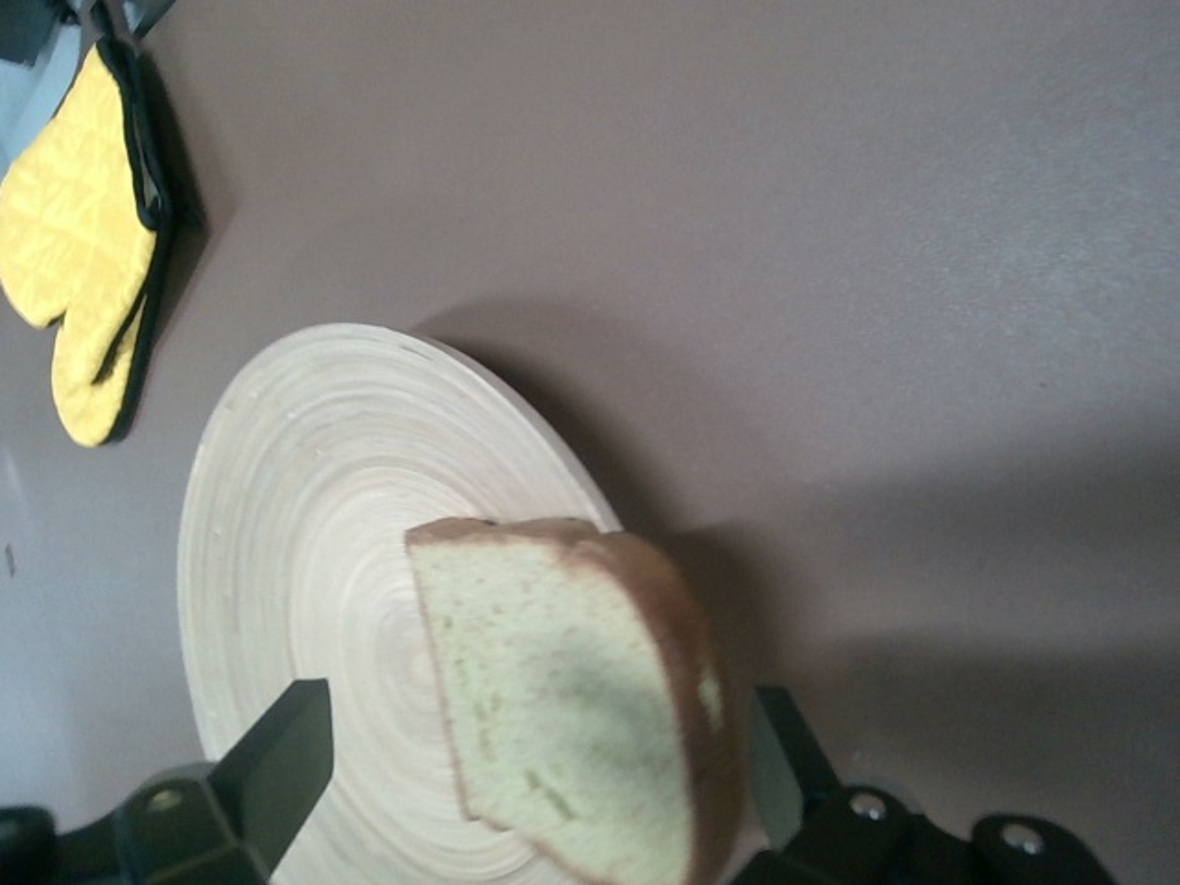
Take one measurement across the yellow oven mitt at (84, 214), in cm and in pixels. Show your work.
Actual size: about 25.6 cm
Edge pixels: (84, 59), (84, 445)
Apparent size = 445 - 59 = 386 px
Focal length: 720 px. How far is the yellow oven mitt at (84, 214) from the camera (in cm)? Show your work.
Depth = focal length * actual size / apparent size = 720 * 25.6 / 386 = 47.8 cm
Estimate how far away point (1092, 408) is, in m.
0.174
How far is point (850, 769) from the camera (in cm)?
21.8
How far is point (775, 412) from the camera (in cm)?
22.2
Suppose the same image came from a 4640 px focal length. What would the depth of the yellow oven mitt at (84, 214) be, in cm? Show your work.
Depth = focal length * actual size / apparent size = 4640 * 25.6 / 386 = 307.7 cm
